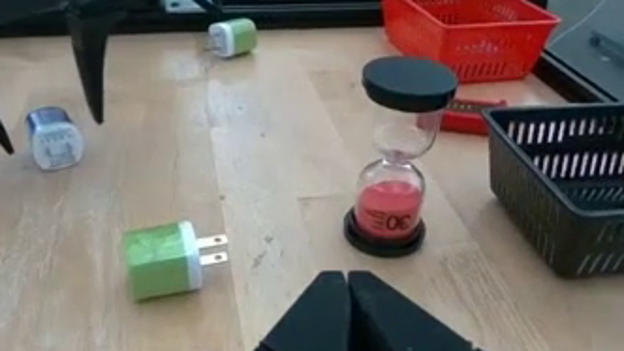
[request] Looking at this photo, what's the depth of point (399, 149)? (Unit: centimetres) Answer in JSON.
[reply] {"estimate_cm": 31.2}
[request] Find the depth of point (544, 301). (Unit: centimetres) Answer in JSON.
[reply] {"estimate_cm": 31.0}
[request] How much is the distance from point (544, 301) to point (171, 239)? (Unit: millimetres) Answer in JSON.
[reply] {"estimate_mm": 188}
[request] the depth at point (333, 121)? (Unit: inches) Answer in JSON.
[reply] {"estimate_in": 18.3}
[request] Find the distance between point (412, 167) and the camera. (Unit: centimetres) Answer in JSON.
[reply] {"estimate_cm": 32.9}
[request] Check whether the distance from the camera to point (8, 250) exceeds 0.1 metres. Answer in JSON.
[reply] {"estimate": true}
